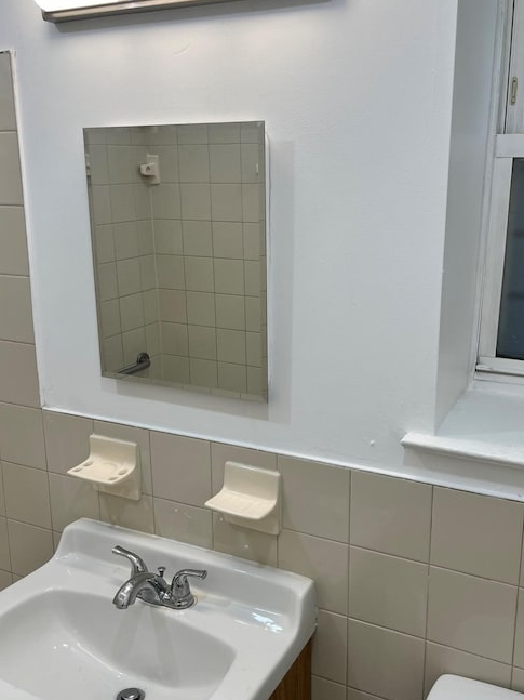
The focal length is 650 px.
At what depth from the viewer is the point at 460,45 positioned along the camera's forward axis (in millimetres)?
1000

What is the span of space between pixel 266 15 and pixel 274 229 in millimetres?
359

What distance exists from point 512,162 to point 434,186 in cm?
32

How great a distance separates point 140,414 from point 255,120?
66cm

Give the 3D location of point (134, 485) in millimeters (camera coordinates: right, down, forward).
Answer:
(-279, 297, 1450)

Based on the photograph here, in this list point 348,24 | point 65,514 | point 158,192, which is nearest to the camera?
point 348,24

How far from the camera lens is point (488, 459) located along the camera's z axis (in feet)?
3.50

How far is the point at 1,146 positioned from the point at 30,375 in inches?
20.3

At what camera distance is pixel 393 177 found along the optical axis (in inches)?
41.9

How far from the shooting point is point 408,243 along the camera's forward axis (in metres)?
1.08

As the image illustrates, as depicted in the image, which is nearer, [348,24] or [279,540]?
[348,24]

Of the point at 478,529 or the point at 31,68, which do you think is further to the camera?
the point at 31,68

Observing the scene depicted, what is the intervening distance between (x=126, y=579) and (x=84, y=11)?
116cm

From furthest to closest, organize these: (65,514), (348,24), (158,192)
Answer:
(65,514) > (158,192) > (348,24)

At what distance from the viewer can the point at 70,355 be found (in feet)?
4.89

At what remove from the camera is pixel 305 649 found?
1.30 metres

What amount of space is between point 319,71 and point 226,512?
81cm

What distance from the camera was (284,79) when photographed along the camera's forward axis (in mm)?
1115

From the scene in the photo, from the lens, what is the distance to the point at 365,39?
1038 millimetres

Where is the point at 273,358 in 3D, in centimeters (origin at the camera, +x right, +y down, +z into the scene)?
(2, 2, 125)

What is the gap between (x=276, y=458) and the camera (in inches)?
50.3

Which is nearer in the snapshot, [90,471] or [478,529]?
[478,529]

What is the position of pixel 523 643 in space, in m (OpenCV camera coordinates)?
(0.45, 0.51, 1.12)
